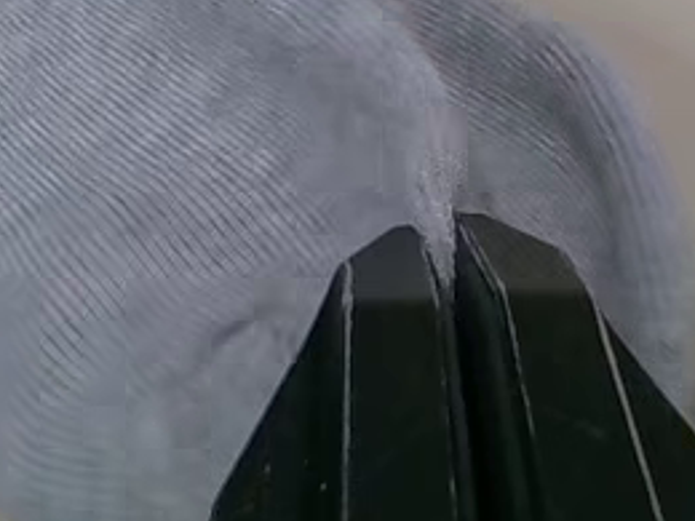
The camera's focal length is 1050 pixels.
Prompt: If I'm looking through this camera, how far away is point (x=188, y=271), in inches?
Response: 4.8 in

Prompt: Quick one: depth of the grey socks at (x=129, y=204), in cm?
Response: 12.7 cm

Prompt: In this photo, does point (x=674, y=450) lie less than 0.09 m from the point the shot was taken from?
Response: Yes

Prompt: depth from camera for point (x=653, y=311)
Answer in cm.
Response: 10.8 cm

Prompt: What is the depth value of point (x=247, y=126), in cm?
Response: 12.1 cm

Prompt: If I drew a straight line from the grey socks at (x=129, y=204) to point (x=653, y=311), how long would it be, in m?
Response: 0.062 m

